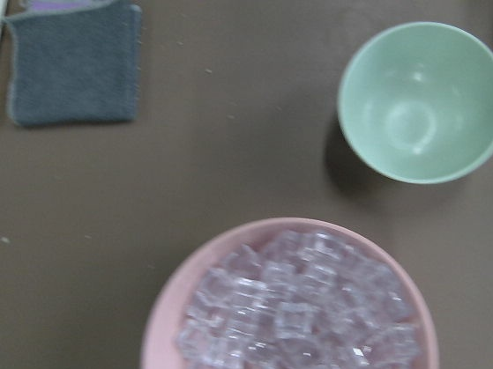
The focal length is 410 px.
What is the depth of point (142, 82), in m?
0.403
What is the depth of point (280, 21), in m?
0.400
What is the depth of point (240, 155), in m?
0.390
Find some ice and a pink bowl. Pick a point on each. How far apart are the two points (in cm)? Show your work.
Ice: at (295, 338), depth ~ 32.2 cm
Pink bowl: at (160, 353), depth ~ 29.6 cm
Offset across the image ~ 9.9 cm
Depth offset = 32.2 - 29.6 = 2.6 cm
Straight-line distance = sqrt(offset across the image**2 + depth offset**2) = sqrt(9.9**2 + 2.6**2) = 10.2 cm
